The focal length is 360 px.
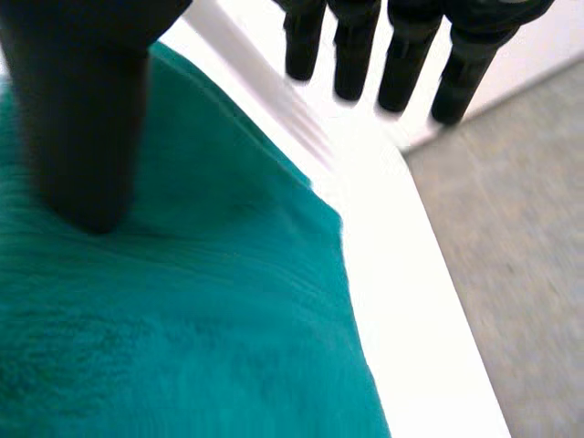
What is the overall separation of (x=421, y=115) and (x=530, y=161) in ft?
0.775

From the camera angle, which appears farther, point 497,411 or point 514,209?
point 514,209

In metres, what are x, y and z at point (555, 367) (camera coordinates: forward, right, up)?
(0.532, 0.398, -0.226)

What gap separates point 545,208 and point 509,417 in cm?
35.5

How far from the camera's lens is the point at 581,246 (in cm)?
57.6

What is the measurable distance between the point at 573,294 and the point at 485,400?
22.6 cm

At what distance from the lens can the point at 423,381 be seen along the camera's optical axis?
33.0 centimetres

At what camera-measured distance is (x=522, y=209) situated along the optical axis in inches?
25.98

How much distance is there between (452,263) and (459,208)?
0.396 ft

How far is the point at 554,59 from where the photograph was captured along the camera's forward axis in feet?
2.334

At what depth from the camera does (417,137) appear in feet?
2.762

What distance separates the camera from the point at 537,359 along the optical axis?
54.9 centimetres

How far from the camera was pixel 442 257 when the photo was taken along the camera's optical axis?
2.310 ft

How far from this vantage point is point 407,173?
0.820 m

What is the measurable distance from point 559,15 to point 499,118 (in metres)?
0.199

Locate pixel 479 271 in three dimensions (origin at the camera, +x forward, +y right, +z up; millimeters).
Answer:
(660, 352, -102)

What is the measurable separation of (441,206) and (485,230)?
10.8 cm

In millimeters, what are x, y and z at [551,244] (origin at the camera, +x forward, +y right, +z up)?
(605, 447, -48)

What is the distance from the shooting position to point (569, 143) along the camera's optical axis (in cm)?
65.8
